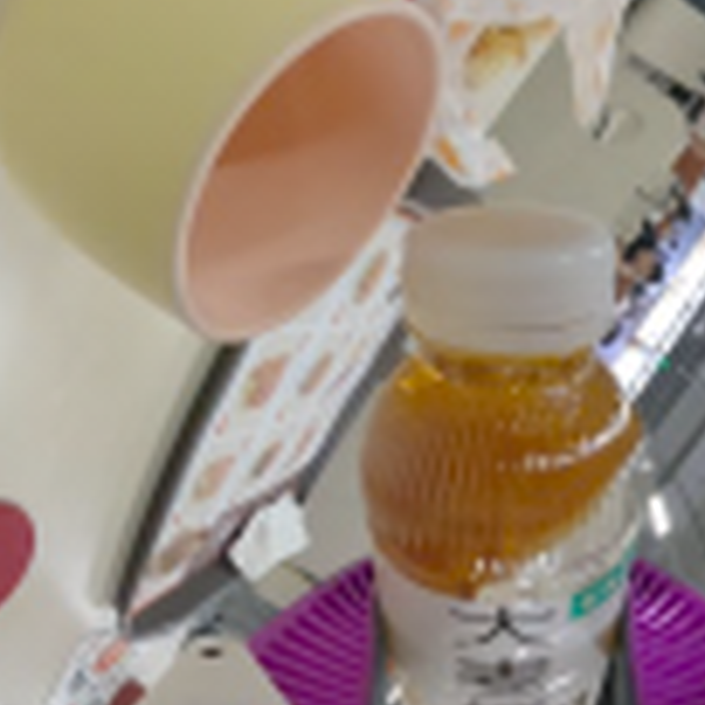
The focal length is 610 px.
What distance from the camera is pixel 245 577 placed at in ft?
1.867

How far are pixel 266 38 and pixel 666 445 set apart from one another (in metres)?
8.218

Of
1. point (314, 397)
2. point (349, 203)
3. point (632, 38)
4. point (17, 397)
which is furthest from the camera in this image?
point (632, 38)

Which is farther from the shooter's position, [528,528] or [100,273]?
[100,273]

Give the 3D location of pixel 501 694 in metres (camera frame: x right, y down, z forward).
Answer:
(0.026, 0.071, 0.108)

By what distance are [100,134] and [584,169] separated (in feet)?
2.191

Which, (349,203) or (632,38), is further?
(632,38)

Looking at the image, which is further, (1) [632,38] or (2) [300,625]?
(1) [632,38]

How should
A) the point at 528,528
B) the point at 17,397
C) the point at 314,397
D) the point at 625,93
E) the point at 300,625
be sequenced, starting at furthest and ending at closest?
the point at 625,93 > the point at 314,397 > the point at 17,397 > the point at 300,625 > the point at 528,528

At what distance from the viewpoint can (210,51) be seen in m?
0.089

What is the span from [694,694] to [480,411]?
0.062 meters

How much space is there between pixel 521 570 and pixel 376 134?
0.372ft

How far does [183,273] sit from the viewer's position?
0.106m

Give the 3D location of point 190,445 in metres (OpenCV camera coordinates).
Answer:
(-0.099, 0.055, 0.351)

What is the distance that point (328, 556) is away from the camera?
90.4cm

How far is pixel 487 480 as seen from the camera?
0.297ft

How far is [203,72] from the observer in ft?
0.294

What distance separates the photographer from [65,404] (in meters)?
0.243

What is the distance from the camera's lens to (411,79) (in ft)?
0.450

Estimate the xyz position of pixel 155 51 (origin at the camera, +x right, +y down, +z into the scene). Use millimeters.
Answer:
(-38, -51, 93)

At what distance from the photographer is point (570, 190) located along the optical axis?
0.669 m

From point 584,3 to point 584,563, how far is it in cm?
22.8

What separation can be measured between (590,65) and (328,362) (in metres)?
0.298
